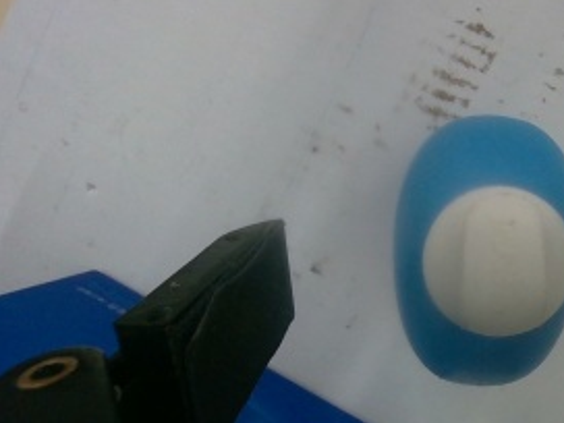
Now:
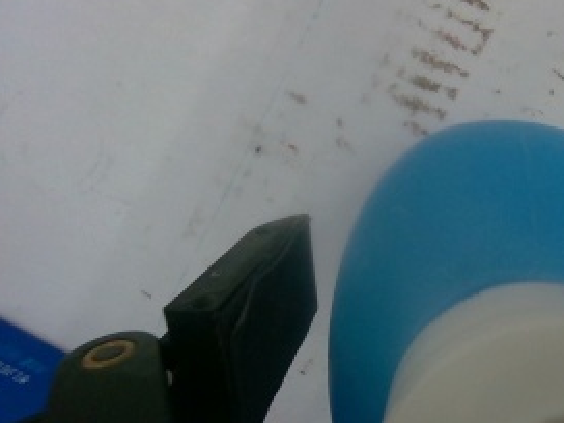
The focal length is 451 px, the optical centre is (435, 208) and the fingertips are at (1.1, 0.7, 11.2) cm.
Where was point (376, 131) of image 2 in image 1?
[406, 133]
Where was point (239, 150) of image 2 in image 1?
[300, 150]
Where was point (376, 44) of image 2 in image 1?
[405, 66]
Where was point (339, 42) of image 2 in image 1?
[376, 65]
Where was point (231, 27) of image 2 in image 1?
[294, 56]
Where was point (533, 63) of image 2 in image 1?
[529, 78]
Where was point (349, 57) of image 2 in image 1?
[384, 76]
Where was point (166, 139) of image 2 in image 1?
[245, 143]
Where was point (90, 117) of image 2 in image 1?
[188, 126]
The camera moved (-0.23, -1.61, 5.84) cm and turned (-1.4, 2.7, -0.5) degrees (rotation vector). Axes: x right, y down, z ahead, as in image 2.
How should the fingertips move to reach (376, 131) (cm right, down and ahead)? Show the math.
In image 1: (406, 133)
Lens distortion: small
Corrected for the turn = (406, 133) rotated by (1.4, -2.7, 0.5) degrees = (385, 121)
Disparity in y = 121 − 131 = -10 px
Pixels from centre = 121 − 208 = -87 px
Depth = (focal length × move down − pixels from centre × move ahead) / disparity = (451 × (-1.61) − (-87) × 5.84) / (-10) = (-726.11 − (-508.08)) / (-10) = -218.03 / (-10) = 21.8 cm
Right of the camera = (x − centre x) × depth / focal length = (376 − 435) × 21.8 / 451 = -2.9 cm
Down from the camera = (y − centre y) × depth / focal length = (131 − 208) × 21.8 / 451 = -3.7 cm
From the fingertips = (right, down, depth) − fingertips = (-2.9, -3.7, 21.8) − (1.1, 0.7, 11.2) = (-4.0, -4.4, 10.6) cm
Between the fingers? no
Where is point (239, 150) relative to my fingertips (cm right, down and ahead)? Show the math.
In image 1: (300, 150)
Lens distortion: small
Corrected for the turn = (300, 150) rotated by (1.4, -2.7, 0.5) degrees = (277, 136)
Disparity in x = 277 − 239 = 38 px
Pixels from centre = 277 − 435 = -158 px
Depth = (focal length × move right − pixels from centre × move ahead) / disparity = (451 × (-0.23) − (-158) × 5.84) / 38 = (-103.73 − (-922.72)) / 38 = 818.99 / 38 = 21.6 cm
Right of the camera = (x − centre x) × depth / focal length = (239 − 435) × 21.6 / 451 = -9.4 cm
Down from the camera = (y − centre y) × depth / focal length = (150 − 208) × 21.6 / 451 = -2.8 cm
From the fingertips = (right, down, depth) − fingertips = (-9.4, -2.8, 21.6) − (1.1, 0.7, 11.2) = (-10.5, -3.5, 10.4) cm
Between the fingers? no
